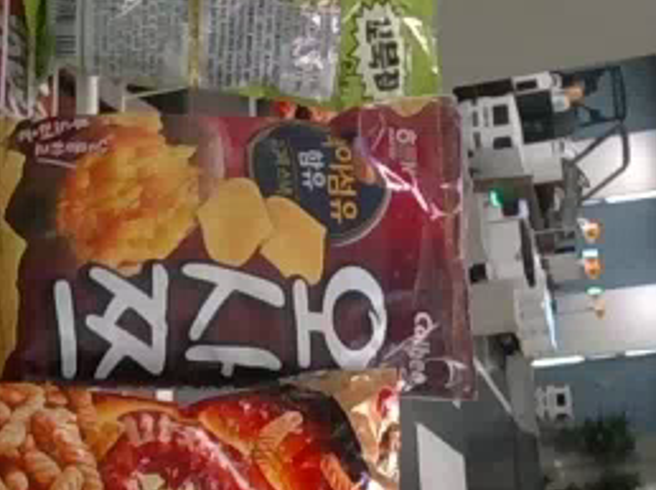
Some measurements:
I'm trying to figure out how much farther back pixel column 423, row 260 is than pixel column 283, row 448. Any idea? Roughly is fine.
Taking pixel column 283, row 448 as the reference, pixel column 423, row 260 is farther away by 71 mm.

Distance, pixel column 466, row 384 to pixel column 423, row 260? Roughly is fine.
distance from pixel column 466, row 384 to pixel column 423, row 260 is roughly 67 mm

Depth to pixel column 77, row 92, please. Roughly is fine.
The distance from the camera to pixel column 77, row 92 is 583 mm.

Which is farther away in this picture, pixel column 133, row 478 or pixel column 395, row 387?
Depth comparison of pixel column 133, row 478 and pixel column 395, row 387: the farther is pixel column 395, row 387.

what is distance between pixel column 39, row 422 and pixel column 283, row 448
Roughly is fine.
Between pixel column 39, row 422 and pixel column 283, row 448, the distance is 100 mm.

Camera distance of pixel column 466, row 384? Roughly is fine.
Pixel column 466, row 384 sits 497 mm from the camera.

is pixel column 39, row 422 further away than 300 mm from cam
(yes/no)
Yes.

